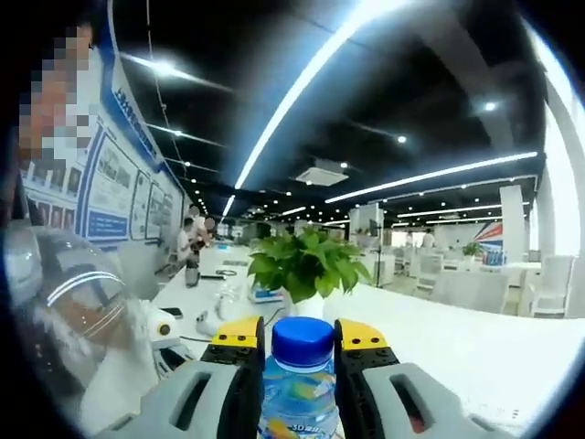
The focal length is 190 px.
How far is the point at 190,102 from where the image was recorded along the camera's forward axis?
2169 mm

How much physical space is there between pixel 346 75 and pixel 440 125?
155.8cm

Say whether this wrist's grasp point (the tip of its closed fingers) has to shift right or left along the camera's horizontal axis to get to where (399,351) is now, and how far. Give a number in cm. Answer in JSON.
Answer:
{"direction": "right", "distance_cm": 24.6}

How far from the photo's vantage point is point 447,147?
7.727 feet

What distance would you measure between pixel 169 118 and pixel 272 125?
6.353 feet

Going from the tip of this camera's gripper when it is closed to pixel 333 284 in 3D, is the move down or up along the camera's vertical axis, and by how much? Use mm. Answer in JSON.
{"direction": "down", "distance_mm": 107}

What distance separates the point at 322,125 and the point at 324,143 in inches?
17.81

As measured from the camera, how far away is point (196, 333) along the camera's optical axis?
413mm

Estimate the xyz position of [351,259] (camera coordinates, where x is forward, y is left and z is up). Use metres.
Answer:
(0.559, -0.153, -0.100)

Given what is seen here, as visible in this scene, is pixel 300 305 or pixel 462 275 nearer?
pixel 300 305

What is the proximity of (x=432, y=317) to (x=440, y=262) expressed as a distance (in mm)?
1944

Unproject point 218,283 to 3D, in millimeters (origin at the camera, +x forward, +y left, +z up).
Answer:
(999, 466, -326)

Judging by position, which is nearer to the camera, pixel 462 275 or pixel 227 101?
pixel 462 275

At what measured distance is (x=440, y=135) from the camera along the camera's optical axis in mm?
2189

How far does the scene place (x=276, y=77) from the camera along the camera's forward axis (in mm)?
1805

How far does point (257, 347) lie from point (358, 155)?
12.077 ft

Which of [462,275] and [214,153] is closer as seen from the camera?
[462,275]

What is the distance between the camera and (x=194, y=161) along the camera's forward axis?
12.931ft

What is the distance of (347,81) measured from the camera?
5.864 ft

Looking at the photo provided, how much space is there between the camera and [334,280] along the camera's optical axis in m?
0.512

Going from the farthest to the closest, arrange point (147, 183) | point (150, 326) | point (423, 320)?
1. point (147, 183)
2. point (423, 320)
3. point (150, 326)

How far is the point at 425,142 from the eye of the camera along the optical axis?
2457mm

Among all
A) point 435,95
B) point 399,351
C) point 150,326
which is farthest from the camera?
point 435,95

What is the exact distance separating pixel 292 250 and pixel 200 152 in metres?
4.035

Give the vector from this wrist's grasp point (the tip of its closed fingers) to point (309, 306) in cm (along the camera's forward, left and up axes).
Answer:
(45.8, -1.8, -20.6)

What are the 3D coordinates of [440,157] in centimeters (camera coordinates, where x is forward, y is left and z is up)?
(267.5, -252.5, 122.6)

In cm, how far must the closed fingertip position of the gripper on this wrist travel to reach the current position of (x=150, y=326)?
29.7
